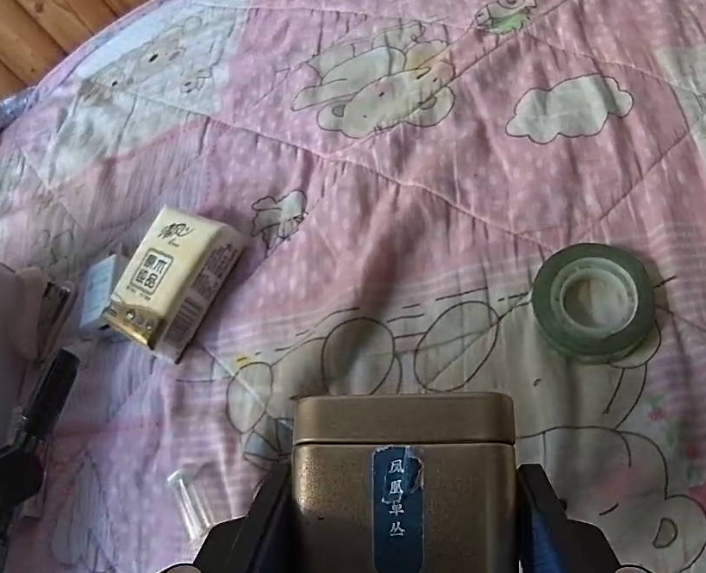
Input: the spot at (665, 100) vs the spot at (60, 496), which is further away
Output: The spot at (60, 496).
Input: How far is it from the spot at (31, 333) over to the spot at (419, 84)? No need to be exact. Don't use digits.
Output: Twenty-nine centimetres.
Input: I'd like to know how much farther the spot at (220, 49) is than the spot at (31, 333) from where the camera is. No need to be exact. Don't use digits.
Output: Ten centimetres.
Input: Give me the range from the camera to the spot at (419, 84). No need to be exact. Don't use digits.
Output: Twenty-nine centimetres.
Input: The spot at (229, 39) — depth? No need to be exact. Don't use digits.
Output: Forty-two centimetres.
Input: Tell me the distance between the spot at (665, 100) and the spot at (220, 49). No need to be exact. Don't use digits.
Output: Thirty-five centimetres.
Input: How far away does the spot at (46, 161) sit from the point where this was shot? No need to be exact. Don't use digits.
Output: Forty-seven centimetres.
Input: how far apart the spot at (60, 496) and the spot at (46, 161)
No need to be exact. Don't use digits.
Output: Thirty-five centimetres.
